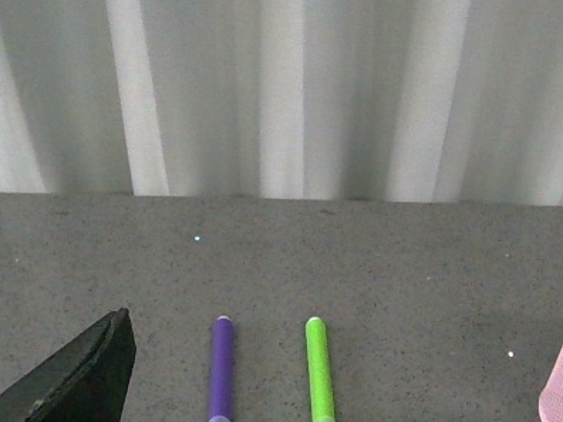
The vector from the spot at [540, 219] to the purple pen at [219, 392] has a length of 0.42 m.
The depth at the purple pen at [219, 392] is 0.40 m.
The range from the camera to the spot at [285, 367] is 0.43 m.
Taking depth into account, the spot at [115, 58] and the spot at [285, 367] are 0.34 m apart.
The spot at [66, 56] sits 0.61 m from the camera.
